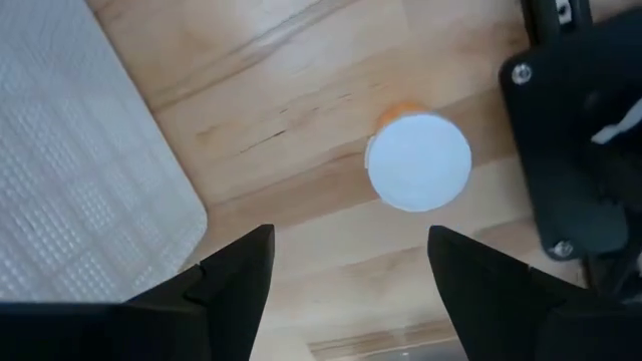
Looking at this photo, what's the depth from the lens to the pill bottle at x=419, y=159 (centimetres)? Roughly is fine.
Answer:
15 cm.
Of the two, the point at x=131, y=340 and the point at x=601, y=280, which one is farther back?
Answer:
The point at x=601, y=280.
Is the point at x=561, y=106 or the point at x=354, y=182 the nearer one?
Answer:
The point at x=561, y=106.
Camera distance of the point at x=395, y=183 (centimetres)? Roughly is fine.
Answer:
15 cm.
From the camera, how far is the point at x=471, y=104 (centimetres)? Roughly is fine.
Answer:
20 cm.
